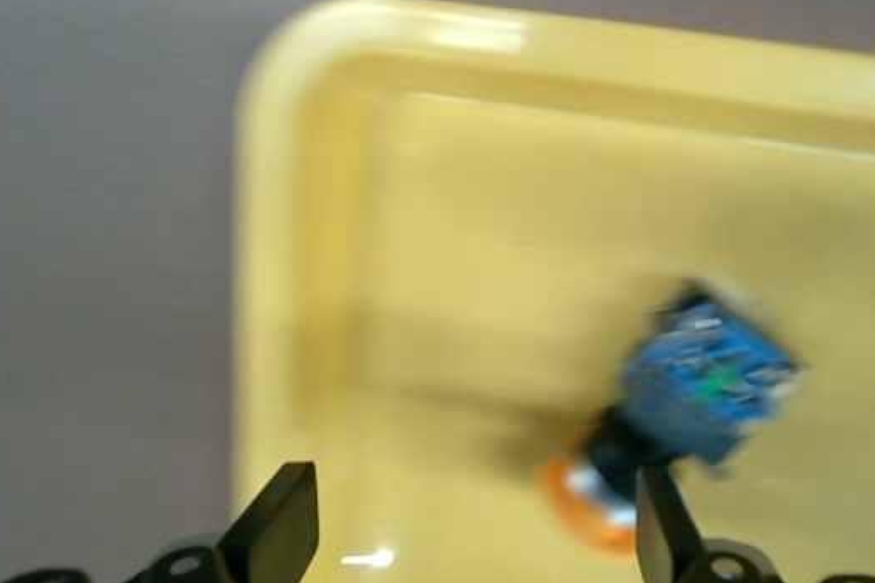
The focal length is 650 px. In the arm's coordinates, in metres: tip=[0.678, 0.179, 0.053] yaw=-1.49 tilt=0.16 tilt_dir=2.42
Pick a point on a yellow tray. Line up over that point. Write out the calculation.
Yellow tray: at (481, 187)
Where the gripper would land: (509, 396)
Offset right in the image ≈ -0.007 m
Offset up in the image ≈ 0.070 m
Image right, in the arm's axes = (cos(yaw), sin(yaw)) = (cos(-1.49), sin(-1.49)) = (0.081, -0.997)
Image up, in the arm's axes = (-sin(yaw), cos(yaw)) = (0.997, 0.081)
Move = offset right × image right + offset up × image up = -0.007 × (0.081, -0.997) + 0.070 × (0.997, 0.081) = (0.069, 0.013) m
Target = tip + move = (0.678, 0.179) + (0.069, 0.013) = (0.747, 0.192) m
Length of the move = √(0.069² + 0.013²) = 0.070 m
Already lined up (within 0.02 m)? 0.070 ≥ 0.02, so no
